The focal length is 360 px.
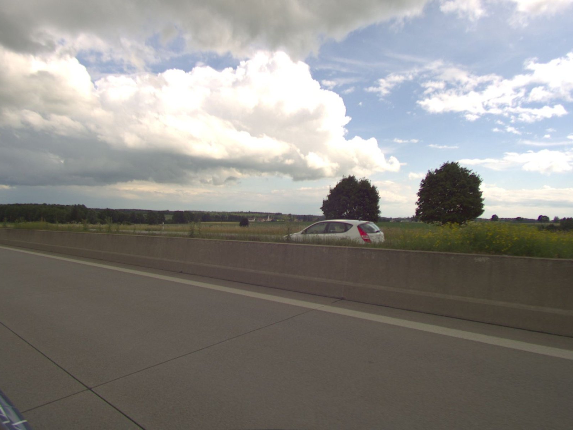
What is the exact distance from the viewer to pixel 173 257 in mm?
9878

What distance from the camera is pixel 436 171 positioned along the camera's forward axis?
36.3 metres

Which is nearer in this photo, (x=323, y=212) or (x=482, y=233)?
(x=482, y=233)

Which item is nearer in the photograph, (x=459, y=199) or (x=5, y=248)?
(x=5, y=248)

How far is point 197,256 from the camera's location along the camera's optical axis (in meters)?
9.17

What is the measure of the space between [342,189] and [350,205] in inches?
102

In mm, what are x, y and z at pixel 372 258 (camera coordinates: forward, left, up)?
(6223, -1481, -721)

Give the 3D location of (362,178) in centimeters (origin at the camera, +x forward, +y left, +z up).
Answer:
(4105, -867, 403)

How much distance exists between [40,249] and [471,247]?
18521 millimetres

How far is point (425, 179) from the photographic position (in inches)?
1436

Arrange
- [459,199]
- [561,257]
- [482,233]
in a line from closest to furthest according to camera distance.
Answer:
1. [561,257]
2. [482,233]
3. [459,199]

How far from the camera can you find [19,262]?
1242cm

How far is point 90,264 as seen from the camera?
1162 cm

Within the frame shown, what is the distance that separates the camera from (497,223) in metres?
5.88

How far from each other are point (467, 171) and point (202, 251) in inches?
1302

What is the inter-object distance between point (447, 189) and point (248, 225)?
20864 mm

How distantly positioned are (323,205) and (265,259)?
1366 inches

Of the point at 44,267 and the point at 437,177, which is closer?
the point at 44,267

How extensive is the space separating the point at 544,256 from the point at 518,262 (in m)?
0.31

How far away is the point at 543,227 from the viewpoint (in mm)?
5446

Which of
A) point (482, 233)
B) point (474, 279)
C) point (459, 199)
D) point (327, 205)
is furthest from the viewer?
point (327, 205)

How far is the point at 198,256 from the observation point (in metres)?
9.12

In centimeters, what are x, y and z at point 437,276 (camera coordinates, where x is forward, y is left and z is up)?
(546, -227, -90)
